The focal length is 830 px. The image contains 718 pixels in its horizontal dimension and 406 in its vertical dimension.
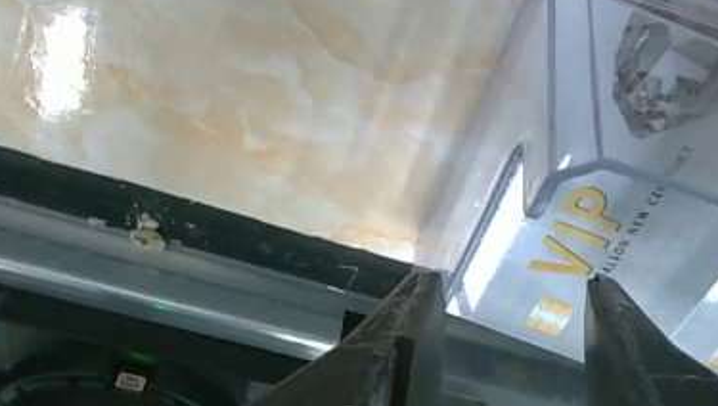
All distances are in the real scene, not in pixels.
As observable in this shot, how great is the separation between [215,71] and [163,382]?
10.1 cm

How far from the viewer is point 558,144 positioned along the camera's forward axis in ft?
0.457

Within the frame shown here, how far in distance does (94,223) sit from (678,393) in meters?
0.186

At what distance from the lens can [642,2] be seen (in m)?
0.130

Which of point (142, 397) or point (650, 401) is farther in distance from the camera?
point (142, 397)

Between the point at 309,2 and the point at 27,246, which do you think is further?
the point at 27,246

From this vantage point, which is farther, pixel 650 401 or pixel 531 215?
pixel 531 215

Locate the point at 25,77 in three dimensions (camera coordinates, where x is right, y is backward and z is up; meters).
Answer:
(-0.067, -0.184, 0.026)

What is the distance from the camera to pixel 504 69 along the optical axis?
16.3 cm

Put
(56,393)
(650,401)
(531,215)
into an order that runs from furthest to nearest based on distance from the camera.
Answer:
(56,393), (531,215), (650,401)

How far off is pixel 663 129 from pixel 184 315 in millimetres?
146

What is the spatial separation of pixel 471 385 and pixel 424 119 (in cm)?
10.0

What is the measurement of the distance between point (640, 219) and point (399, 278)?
0.097 metres

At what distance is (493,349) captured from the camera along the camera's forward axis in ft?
0.786

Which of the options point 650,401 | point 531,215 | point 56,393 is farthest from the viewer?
point 56,393

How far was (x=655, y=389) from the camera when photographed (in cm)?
8.7

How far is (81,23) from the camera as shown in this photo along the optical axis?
0.565ft

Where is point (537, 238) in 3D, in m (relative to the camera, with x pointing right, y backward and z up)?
(0.036, -0.165, -0.007)

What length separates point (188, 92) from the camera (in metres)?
0.180

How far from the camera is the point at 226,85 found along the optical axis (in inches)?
6.98

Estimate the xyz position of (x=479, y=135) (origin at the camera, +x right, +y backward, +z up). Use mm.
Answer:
(26, -176, 15)

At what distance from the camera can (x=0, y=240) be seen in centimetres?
23.5
